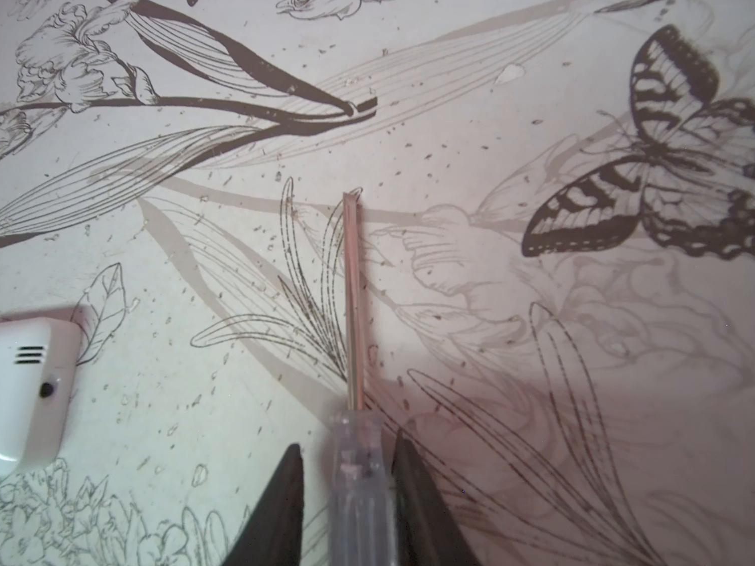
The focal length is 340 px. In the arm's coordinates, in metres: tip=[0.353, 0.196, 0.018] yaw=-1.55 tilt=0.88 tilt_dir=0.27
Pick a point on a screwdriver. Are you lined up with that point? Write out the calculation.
Screwdriver: pixel (362, 495)
Going straight down, the gripper lands at: (344, 463)
Error right in the image: about 0.006 m
Error up in the image: about -0.007 m
Image right, in the arm's axes = (cos(yaw), sin(yaw)) = (cos(-1.55), sin(-1.55)) = (0.021, -1.000)
Image up, in the arm's axes = (-sin(yaw), cos(yaw)) = (1.000, 0.021)
Move = error right * image right + error up * image up = 0.006 * (0.021, -1.000) + (-0.007) * (1.000, 0.021) = (-0.007, -0.006) m
New position = tip + move = (0.353, 0.196) + (-0.007, -0.006) = (0.346, 0.190) m
Length of the move = sqrt((-0.007)^2 + (-0.006)^2) = 0.009 m
Lined up (within 0.02 m)? 0.009 < 0.02, so yes
